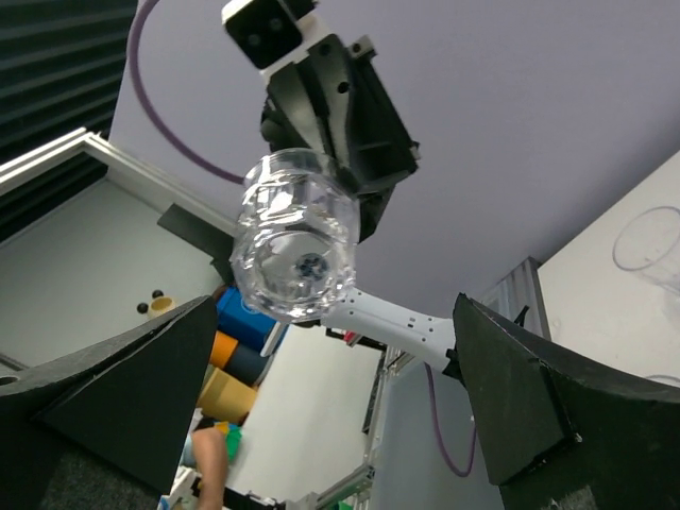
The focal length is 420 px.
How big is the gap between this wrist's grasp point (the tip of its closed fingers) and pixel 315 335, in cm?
287.8

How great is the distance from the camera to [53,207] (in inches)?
121.12

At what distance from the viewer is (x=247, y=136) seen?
822 millimetres

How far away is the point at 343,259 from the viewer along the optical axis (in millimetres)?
165

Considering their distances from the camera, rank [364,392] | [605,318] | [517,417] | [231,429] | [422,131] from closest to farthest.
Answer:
[517,417] → [605,318] → [422,131] → [231,429] → [364,392]

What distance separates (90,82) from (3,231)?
3.745 feet

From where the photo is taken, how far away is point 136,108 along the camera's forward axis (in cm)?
83.7

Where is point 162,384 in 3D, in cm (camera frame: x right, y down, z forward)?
(-4.8, 3.4, 10.8)

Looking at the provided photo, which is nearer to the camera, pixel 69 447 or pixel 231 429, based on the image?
pixel 69 447

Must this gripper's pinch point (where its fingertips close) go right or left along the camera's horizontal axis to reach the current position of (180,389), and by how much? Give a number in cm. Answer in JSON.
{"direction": "left", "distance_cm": 4.3}

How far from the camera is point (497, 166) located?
74.3 centimetres

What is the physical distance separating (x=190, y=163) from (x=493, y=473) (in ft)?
2.93

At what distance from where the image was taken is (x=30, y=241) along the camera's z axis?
2.84m

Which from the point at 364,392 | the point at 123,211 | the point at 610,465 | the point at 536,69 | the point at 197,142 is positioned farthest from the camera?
the point at 123,211

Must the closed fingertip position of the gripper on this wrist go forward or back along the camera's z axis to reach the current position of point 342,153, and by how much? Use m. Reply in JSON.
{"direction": "forward", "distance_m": 0.060}

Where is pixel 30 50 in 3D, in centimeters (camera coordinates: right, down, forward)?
(-166.2, -105.9, 215.9)

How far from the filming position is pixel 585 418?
66mm

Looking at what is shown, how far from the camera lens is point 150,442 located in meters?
0.10

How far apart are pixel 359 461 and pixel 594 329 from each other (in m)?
2.25

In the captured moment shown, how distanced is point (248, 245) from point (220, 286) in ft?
10.54

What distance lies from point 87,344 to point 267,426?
1229 mm

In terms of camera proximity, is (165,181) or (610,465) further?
(165,181)

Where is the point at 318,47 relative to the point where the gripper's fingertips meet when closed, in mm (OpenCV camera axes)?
(-13, -147, 109)

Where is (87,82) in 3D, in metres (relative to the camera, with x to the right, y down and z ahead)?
(-1.668, -1.093, 2.642)

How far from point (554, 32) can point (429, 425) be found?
72.3 centimetres

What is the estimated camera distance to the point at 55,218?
9.945ft

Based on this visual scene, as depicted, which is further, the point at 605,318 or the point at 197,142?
the point at 197,142
